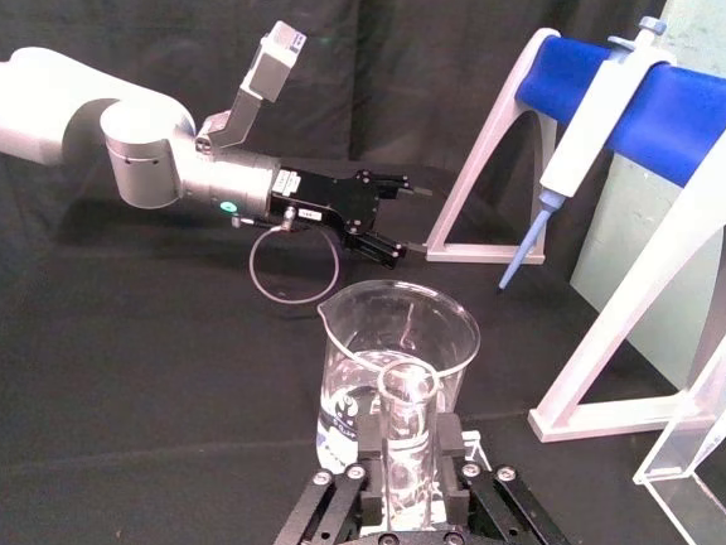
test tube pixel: 405,453
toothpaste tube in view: False
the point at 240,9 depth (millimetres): 745
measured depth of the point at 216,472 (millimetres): 333
